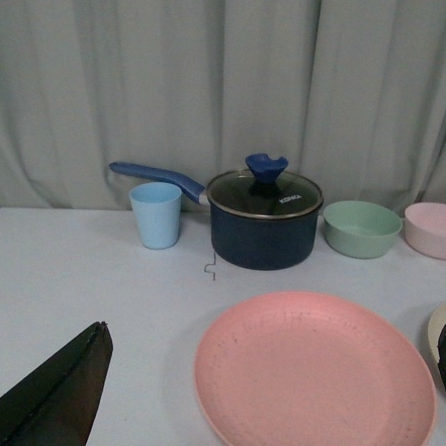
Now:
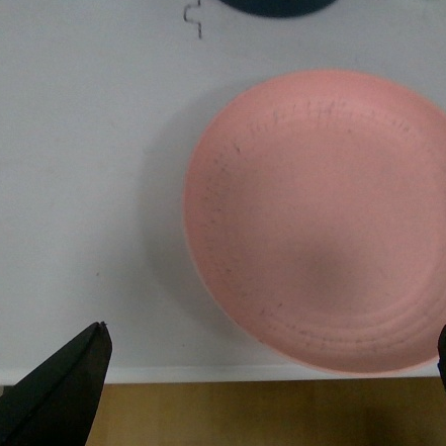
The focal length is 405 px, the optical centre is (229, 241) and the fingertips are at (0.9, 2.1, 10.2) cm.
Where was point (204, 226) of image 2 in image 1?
[208, 385]
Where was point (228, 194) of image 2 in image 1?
[227, 367]
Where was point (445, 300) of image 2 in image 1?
[399, 442]
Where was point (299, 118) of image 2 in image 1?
[279, 322]
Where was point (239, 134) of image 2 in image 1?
[236, 329]
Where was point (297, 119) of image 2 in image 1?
[277, 323]
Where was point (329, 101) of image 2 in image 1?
[298, 311]
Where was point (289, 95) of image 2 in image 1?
[271, 307]
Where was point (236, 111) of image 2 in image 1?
[233, 314]
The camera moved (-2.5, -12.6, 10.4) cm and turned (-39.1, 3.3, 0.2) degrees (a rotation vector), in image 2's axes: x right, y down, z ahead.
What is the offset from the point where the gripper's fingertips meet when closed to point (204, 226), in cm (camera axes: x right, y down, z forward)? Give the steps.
In image 1: (208, 385)
Lens distortion: small
Corrected for the turn = (208, 385) rotated by (39.1, -3.3, -0.2) degrees = (184, 97)
Disparity in y = 97 - 226 = -129 px
Pixels from centre = 97 - 241 = -144 px
Depth = (focal length * move down - pixels from centre * move ahead) / disparity = (405 * (-12.6) - (-144) * 10.4) / (-129) = (-5103 - (-1497.6)) / (-129) = -3605.4 / (-129) = 27.9 cm
Right of the camera = (x - centre x) * depth / focal length = (204 - 229) * 27.9 / 405 = -1.7 cm
Down from the camera = (y - centre y) * depth / focal length = (226 - 241) * 27.9 / 405 = -1.0 cm
From the fingertips = (right, down, depth) - fingertips = (-1.7, -1.0, 27.9) - (0.9, 2.1, 10.2) = (-2.6, -3.1, 17.7) cm
Between the fingers? no
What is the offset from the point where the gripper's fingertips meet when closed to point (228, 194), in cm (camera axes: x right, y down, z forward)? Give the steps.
In image 1: (227, 367)
Lens distortion: small
Corrected for the turn = (227, 367) rotated by (39.1, -3.3, -0.2) degrees = (202, 79)
Disparity in y = 79 - 194 = -115 px
Pixels from centre = 79 - 241 = -162 px
Depth = (focal length * move down - pixels from centre * move ahead) / disparity = (405 * (-12.6) - (-162) * 10.4) / (-115) = (-5103 - (-1684.8)) / (-115) = -3418.2 / (-115) = 29.7 cm
Right of the camera = (x - centre x) * depth / focal length = (228 - 229) * 29.7 / 405 = -0.1 cm
Down from the camera = (y - centre y) * depth / focal length = (194 - 241) * 29.7 / 405 = -3.4 cm
From the fingertips = (right, down, depth) - fingertips = (-0.1, -3.4, 29.7) - (0.9, 2.1, 10.2) = (-1.0, -5.5, 19.5) cm
Between the fingers? no
